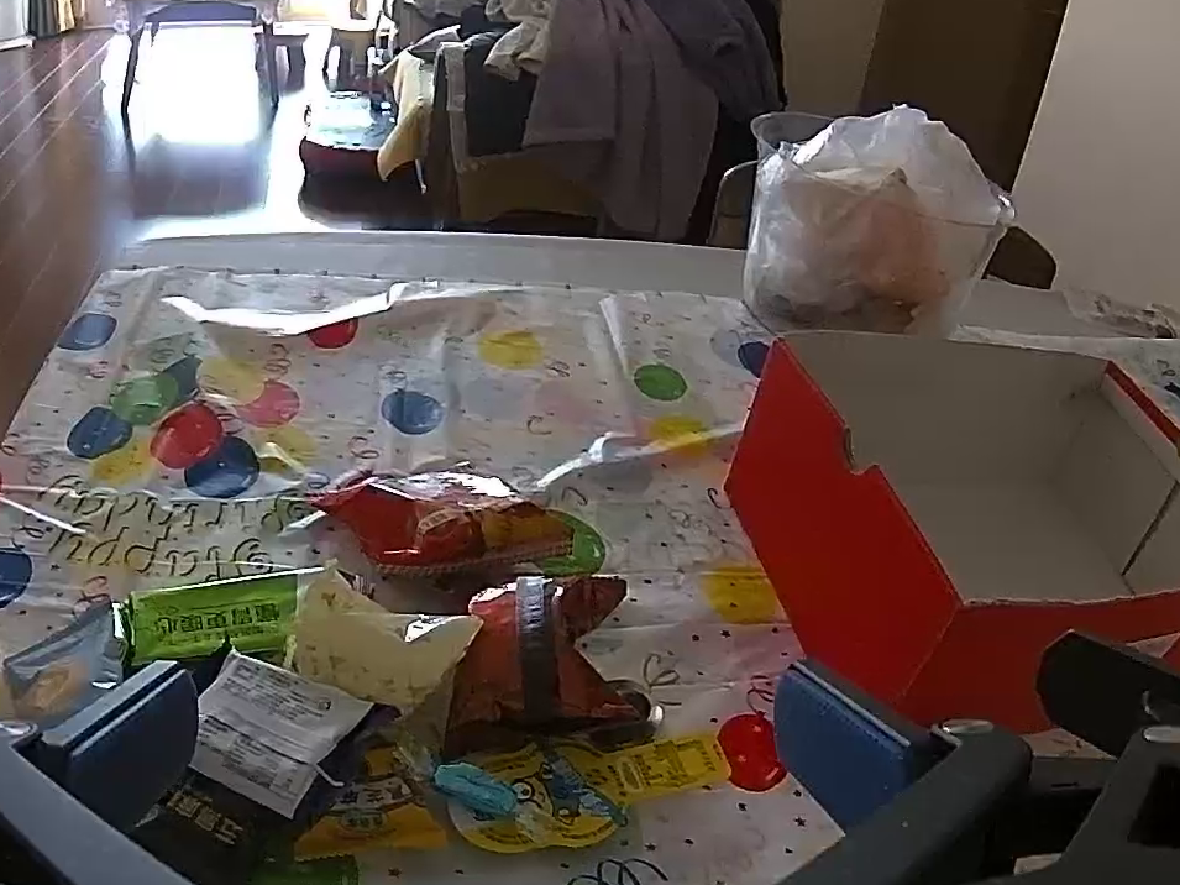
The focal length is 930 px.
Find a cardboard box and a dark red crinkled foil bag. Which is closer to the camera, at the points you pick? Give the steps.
Cardboard box: pixel (940, 509), depth ≈ 55.3 cm
Dark red crinkled foil bag: pixel (522, 676), depth ≈ 36.6 cm
Compare the depths: 36.6 < 55.3
Closer: dark red crinkled foil bag
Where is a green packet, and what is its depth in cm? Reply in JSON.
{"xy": [185, 621], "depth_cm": 39.6}
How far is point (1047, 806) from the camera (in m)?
0.080
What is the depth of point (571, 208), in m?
2.228
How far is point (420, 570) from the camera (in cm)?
42.7
